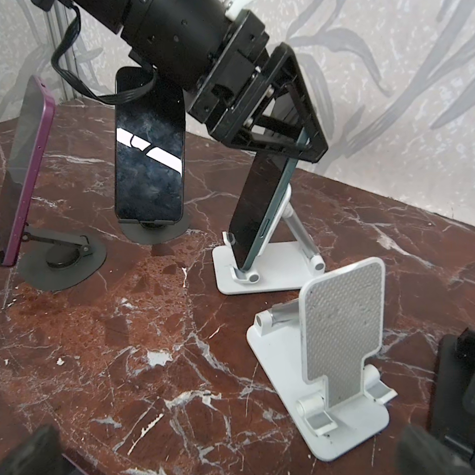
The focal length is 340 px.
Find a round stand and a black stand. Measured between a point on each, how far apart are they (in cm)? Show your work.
Round stand: pixel (142, 234), depth ≈ 39.6 cm
Black stand: pixel (62, 259), depth ≈ 35.1 cm
Gap across the image ≈ 7.6 cm
Depth gap = 39.6 - 35.1 = 4.5 cm
Distance = √(gap across the image² + depth gap²) = √(7.6² + 4.5²) = 8.8 cm
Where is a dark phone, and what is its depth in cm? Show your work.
Pixel: (149, 119)
Edges: (115, 149), (183, 149)
Apparent size = 183 - 115 = 68 px
True size ≈ 7.0 cm
Depth = focal length × true size / apparent size = 340 × 7.0 / 68 = 35.0 cm
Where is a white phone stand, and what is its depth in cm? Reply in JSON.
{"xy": [315, 338], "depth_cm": 20.6}
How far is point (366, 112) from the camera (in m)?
0.483
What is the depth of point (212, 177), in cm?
50.2
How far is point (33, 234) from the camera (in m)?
0.323
